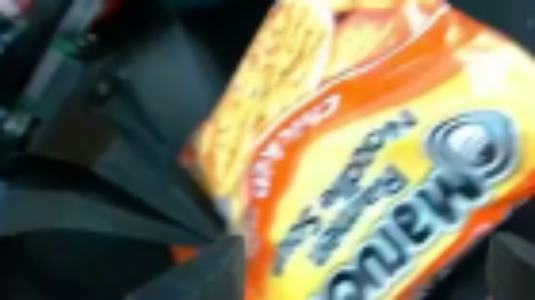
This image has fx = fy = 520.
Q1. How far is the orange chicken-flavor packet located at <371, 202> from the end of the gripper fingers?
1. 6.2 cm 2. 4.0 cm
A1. 2

